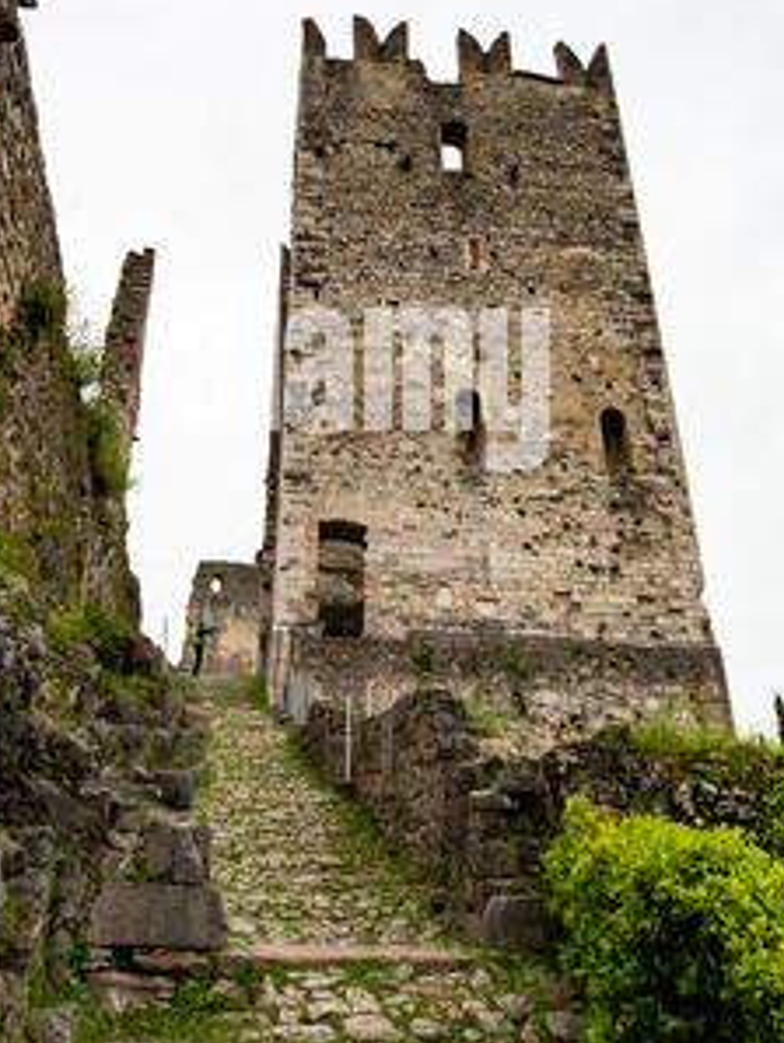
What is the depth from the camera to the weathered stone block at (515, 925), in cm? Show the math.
Edges: (480, 921), (548, 922)
True size parallel to the image plane ≈ 37.5 cm
Apparent size = sqrt((548 - 480)^2 + (922 - 921)^2) = 68 px
Focal length ≈ 910 px
Distance = focal length * true size / apparent size = 910 * 37.5 / 68 = 501.8 cm
